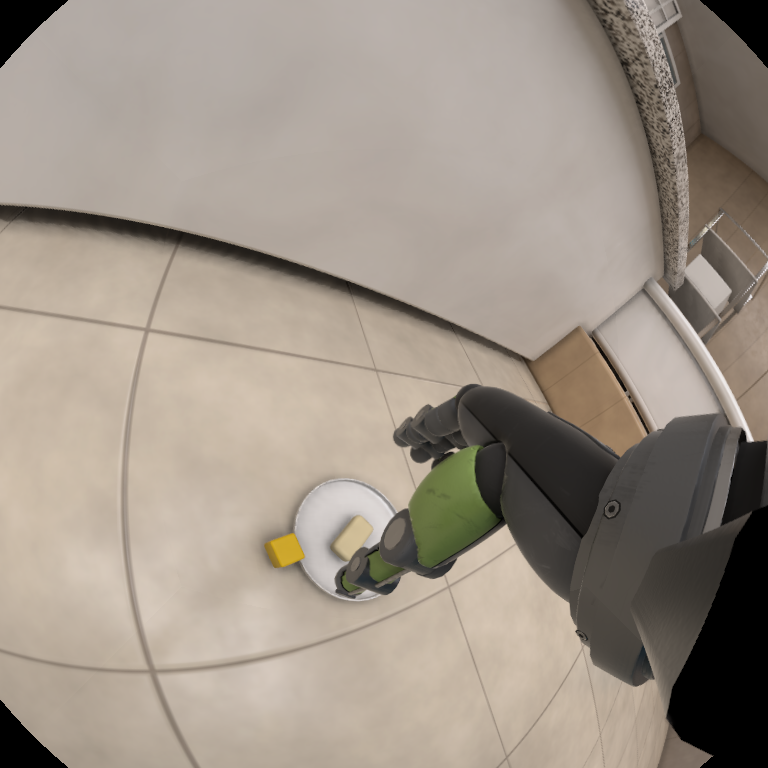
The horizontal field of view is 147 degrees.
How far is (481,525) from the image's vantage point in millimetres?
80

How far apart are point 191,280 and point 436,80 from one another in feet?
1.671

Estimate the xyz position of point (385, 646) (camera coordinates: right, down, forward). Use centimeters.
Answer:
(0.2, 31.9, 26.5)

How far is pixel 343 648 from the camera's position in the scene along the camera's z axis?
24.1 centimetres

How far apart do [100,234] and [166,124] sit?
23.4 centimetres

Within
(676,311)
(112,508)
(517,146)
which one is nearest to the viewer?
(112,508)

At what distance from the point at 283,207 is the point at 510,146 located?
1.431 ft

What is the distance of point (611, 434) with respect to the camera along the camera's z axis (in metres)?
0.930

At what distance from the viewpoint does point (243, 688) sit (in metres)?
0.156

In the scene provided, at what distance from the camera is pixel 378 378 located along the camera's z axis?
0.557m

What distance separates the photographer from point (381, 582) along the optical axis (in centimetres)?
10.3

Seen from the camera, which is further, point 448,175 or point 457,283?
point 457,283

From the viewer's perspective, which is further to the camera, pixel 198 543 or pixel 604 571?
pixel 198 543

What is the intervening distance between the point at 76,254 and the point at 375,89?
0.532 m

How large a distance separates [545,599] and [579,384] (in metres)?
0.886

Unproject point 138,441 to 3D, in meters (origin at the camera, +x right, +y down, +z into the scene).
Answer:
(-0.264, 0.062, 0.242)

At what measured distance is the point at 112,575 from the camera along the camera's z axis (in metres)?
0.152

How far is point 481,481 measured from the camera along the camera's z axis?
8.1 cm

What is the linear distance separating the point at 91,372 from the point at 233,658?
0.346 m

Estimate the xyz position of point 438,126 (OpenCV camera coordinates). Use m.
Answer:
(0.090, -0.425, 0.360)

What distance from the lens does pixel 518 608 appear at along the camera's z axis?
0.415m

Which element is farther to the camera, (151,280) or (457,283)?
(457,283)

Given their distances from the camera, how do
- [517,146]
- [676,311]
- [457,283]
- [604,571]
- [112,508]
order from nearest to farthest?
[604,571] → [112,508] → [517,146] → [457,283] → [676,311]
